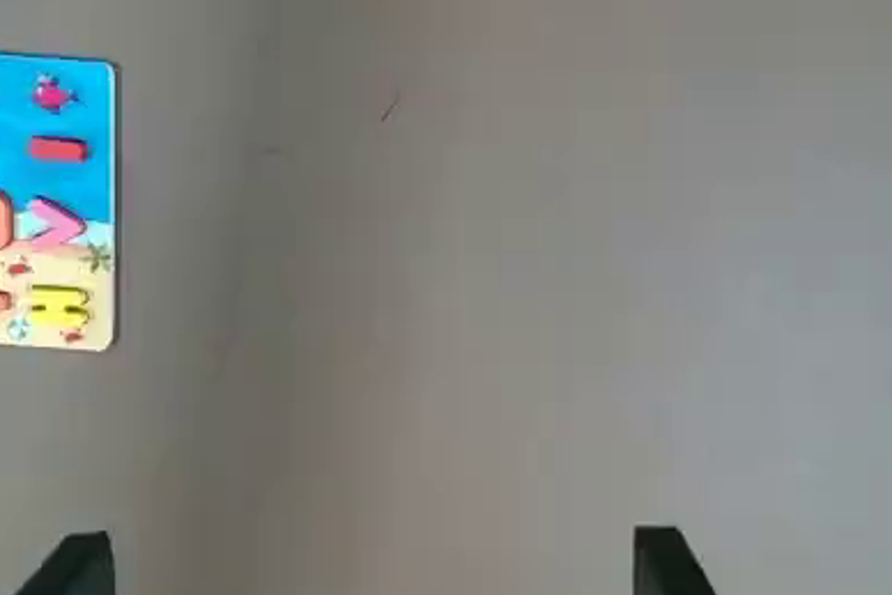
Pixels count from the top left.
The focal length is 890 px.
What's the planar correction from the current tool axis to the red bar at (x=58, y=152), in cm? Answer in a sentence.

In the gripper frame, pointing the fingers straight at the red bar at (x=58, y=152) calls for a shift of 21.6 cm left and 5.2 cm up.

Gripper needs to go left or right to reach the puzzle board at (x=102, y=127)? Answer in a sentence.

With the gripper as reference, the puzzle board at (x=102, y=127) sits to the left.

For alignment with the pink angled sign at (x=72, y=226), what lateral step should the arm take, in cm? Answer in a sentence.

Measured left/right from the fingertips, the pink angled sign at (x=72, y=226) sits 21.1 cm left.

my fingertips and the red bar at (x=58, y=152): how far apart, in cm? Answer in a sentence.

From the end effector fingertips to the red bar at (x=58, y=152) it is 44.3 cm.

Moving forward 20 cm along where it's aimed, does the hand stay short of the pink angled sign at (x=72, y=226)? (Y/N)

Y

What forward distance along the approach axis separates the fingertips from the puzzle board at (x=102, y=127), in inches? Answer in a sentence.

Looking down the gripper's axis, the fingertips are behind the puzzle board at (x=102, y=127) by 15.1 in.

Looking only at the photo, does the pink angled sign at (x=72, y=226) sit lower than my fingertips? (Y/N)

N.

